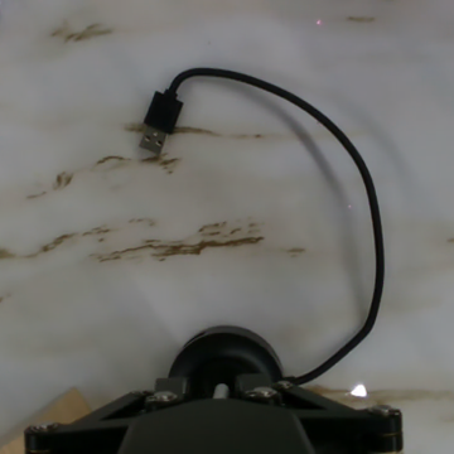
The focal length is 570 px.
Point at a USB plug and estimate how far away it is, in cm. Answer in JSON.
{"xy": [165, 106], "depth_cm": 28.8}
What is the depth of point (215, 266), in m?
0.297
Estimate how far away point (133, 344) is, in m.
0.303
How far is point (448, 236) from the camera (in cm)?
28.6
